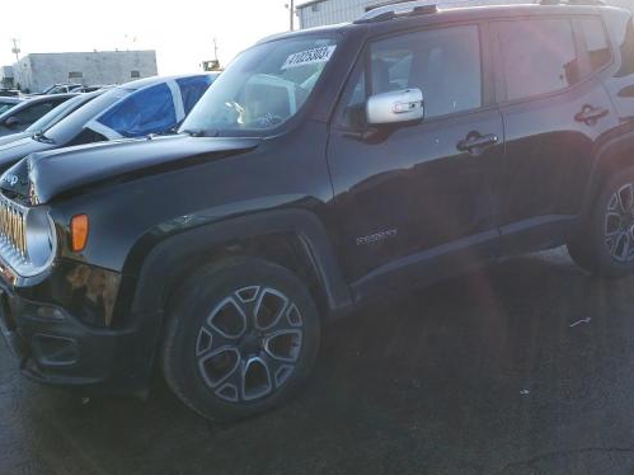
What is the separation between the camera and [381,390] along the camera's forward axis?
327 cm

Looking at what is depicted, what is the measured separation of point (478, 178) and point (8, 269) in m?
2.59

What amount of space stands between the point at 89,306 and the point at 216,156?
2.93 ft

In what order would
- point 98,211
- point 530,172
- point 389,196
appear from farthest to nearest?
point 530,172, point 389,196, point 98,211

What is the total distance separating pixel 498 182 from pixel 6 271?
2.76 metres

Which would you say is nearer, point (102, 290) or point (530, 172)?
point (102, 290)

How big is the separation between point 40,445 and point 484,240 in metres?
2.66

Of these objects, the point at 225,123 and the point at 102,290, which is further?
the point at 225,123

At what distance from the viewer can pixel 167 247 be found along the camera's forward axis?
2.69 m

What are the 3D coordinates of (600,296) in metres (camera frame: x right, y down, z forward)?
(2.04, 0.43, 4.38)

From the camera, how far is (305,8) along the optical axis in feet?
96.5

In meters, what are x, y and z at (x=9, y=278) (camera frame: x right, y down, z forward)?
(-1.49, 0.20, 2.99)

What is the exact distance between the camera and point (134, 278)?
8.70 feet

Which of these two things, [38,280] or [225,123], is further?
[225,123]

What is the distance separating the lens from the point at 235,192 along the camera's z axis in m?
2.85

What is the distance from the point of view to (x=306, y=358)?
10.4 feet

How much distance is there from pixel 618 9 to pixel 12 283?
4.50 meters

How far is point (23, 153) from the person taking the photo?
20.8 feet

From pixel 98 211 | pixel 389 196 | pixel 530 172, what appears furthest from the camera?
pixel 530 172

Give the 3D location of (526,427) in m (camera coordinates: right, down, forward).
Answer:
(0.98, 0.88, 2.83)

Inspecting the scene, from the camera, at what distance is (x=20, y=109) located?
998cm

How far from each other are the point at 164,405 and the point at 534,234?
2502mm

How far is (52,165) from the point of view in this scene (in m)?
2.94
